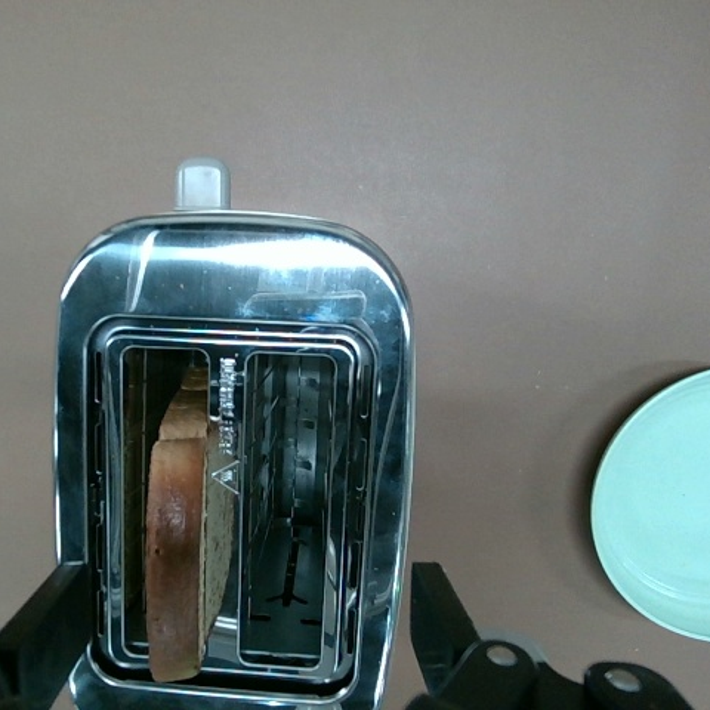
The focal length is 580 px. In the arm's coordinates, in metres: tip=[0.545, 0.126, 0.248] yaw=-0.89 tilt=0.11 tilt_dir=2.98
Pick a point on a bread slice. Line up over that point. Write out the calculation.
Bread slice: at (188, 533)
Spot straight below the gripper: (300, 391)
Gap right in the image ≈ -0.029 m
Gap up in the image ≈ -0.005 m
Image right, in the arm's axes = (cos(yaw), sin(yaw)) = (cos(-0.89), sin(-0.89)) = (0.629, -0.777)
Image up, in the arm's axes = (-sin(yaw), cos(yaw)) = (0.777, 0.629)
Move = gap right · image right + gap up · image up = -0.029 · (0.629, -0.777) + (-0.005) · (0.777, 0.629) = (-0.022, 0.019) m
New position = tip + move = (0.545, 0.126) + (-0.022, 0.019) = (0.523, 0.145) m
Distance to move = √((-0.022)² + 0.019²) = 0.029 m
Already lined up (within 0.02 m)? 0.029 ≥ 0.02, so no
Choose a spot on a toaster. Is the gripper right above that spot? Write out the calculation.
Toaster: at (290, 309)
Spot straight below the gripper: (300, 391)
Gap right in the image ≈ 0.007 m
Gap up in the image ≈ 0.072 m
Image right, in the arm's axes = (cos(yaw), sin(yaw)) = (cos(-0.89), sin(-0.89)) = (0.629, -0.777)
Image up, in the arm's axes = (-sin(yaw), cos(yaw)) = (0.777, 0.629)
Move = gap right · image right + gap up · image up = 0.007 · (0.629, -0.777) + 0.072 · (0.777, 0.629) = (0.060, 0.040) m
New position = tip + move = (0.545, 0.126) + (0.060, 0.040) = (0.605, 0.166) m
Distance to move = √(0.060² + 0.040²) = 0.072 m
Lined up (within 0.02 m)? 0.072 ≥ 0.02, so no
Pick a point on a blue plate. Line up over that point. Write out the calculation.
Blue plate: at (675, 484)
Spot straight below the gripper: (300, 391)
Gap right in the image ≈ 0.266 m
Gap up in the image ≈ -0.069 m
Image right, in the arm's axes = (cos(yaw), sin(yaw)) = (cos(-0.89), sin(-0.89)) = (0.629, -0.777)
Image up, in the arm's axes = (-sin(yaw), cos(yaw)) = (0.777, 0.629)
Move = gap right · image right + gap up · image up = 0.266 · (0.629, -0.777) + (-0.069) · (0.777, 0.629) = (0.114, -0.250) m
New position = tip + move = (0.545, 0.126) + (0.114, -0.250) = (0.659, -0.124) m
Distance to move = √(0.114² + (-0.250)²) = 0.275 m
Already lined up (within 0.02 m)? 0.275 ≥ 0.02, so no
